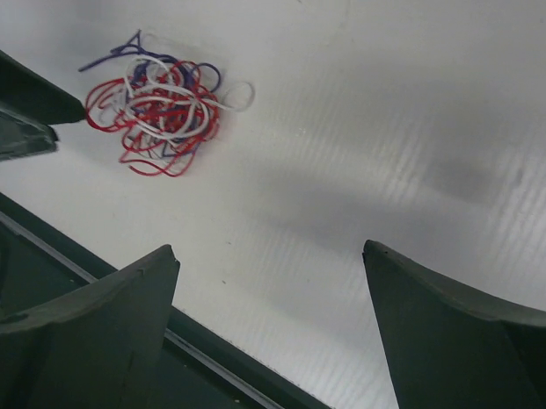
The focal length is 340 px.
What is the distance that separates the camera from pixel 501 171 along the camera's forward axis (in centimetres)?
15.9

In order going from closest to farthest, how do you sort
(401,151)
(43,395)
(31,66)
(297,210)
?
(43,395) < (401,151) < (297,210) < (31,66)

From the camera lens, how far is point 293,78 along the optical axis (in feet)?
0.662

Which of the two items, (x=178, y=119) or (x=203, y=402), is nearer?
(x=178, y=119)

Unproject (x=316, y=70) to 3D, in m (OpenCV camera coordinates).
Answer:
(0.025, -0.076, 0.195)

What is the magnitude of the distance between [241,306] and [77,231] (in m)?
0.177

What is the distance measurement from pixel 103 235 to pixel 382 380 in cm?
24.1

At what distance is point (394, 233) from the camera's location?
184 mm

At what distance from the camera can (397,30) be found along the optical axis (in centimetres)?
17.4

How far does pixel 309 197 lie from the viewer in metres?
0.204

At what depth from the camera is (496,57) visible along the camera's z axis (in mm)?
157

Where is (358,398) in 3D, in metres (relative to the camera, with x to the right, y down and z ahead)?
(0.051, 0.116, 0.201)

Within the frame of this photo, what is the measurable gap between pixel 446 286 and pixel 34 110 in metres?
0.240

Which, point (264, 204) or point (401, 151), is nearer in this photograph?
point (401, 151)

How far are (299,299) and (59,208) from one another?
0.244 metres

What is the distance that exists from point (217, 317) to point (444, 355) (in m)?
0.186

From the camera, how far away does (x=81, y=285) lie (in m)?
0.309

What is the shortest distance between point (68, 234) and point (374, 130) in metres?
0.283

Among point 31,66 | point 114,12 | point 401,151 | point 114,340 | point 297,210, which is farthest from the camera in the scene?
point 31,66

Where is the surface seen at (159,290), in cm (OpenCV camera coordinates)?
(-4.1, 3.2, 12.4)

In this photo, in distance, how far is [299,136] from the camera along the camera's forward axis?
0.203 meters

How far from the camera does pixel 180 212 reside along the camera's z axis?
0.818ft

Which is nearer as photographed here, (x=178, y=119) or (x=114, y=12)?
(x=178, y=119)
